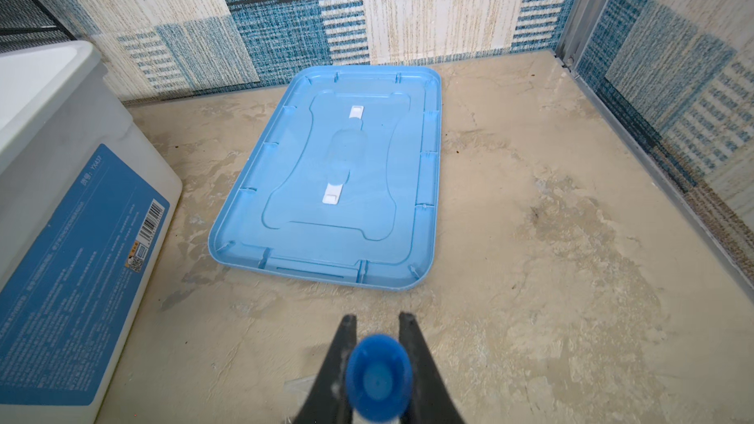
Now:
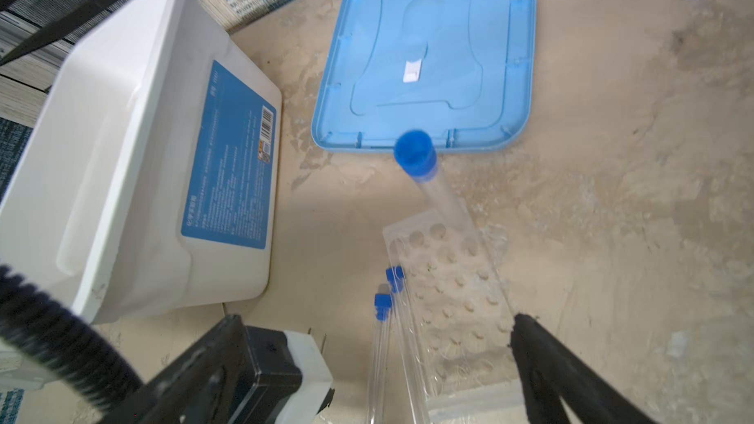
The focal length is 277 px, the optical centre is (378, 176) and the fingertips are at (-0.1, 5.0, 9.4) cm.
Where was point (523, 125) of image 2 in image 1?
[428, 268]
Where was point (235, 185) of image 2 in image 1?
[73, 306]
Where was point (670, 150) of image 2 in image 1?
[538, 309]
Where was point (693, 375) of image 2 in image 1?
out of view
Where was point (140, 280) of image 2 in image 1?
out of view
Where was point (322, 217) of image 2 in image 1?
[196, 353]
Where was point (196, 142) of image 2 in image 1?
[30, 245]
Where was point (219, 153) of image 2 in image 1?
[63, 261]
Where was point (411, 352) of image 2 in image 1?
out of view
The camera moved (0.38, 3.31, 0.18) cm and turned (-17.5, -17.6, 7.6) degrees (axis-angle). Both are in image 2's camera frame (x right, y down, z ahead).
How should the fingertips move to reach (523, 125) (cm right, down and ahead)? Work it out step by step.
Same point in image 1: (428, 268)
Lens distortion: small, but non-square pixels can throw off triangulation
Depth by eye ≈ 24.3 cm
Right of the camera ≈ 12.7 cm
Down from the camera ≈ -4.3 cm
Offset = (right, down, depth) - fingertips = (12.7, -4.3, 24.3) - (-0.1, 5.0, 9.4) = (12.8, -9.3, 14.9) cm
Between the fingers? no
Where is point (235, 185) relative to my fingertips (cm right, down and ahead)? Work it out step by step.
Same point in image 1: (73, 306)
Lens distortion: small, but non-square pixels can throw off triangulation
Depth by eye ≈ 29.7 cm
Right of the camera = (x - centre x) × depth / focal length = (235 - 378) × 29.7 / 277 = -15.3 cm
Down from the camera = (y - centre y) × depth / focal length = (185 - 176) × 29.7 / 277 = 1.0 cm
Offset = (right, down, depth) - fingertips = (-15.3, 1.0, 29.7) - (-0.1, 5.0, 9.4) = (-15.2, -4.0, 20.3) cm
Between the fingers? no
